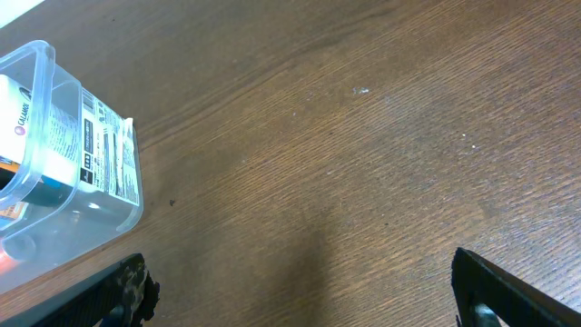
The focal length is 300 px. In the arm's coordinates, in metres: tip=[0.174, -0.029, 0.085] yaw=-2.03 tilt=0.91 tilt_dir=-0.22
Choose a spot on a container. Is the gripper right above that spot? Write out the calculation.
Container: pixel (71, 194)
Going straight down, the gripper lands at: (334, 286)
Gap right in the image ≈ -0.151 m
Gap up in the image ≈ 0.051 m
Image right, in the arm's axes = (cos(yaw), sin(yaw)) = (cos(-2.03), sin(-2.03)) = (-0.443, -0.896)
Image up, in the arm's axes = (-sin(yaw), cos(yaw)) = (0.896, -0.443)
Move = gap right × image right + gap up × image up = -0.151 × (-0.443, -0.896) + 0.051 × (0.896, -0.443) = (0.113, 0.113) m
Goal = tip + move = (0.174, -0.029) + (0.113, 0.113) = (0.287, 0.084) m
Length of the move = √(0.113² + 0.113²) = 0.160 m
Lined up (within 0.02 m)? 0.160 ≥ 0.02, so no
